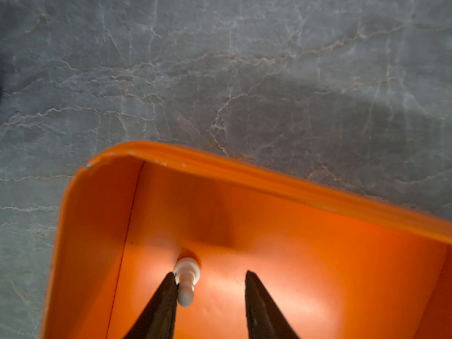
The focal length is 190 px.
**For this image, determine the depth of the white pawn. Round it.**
10cm

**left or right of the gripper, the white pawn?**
left

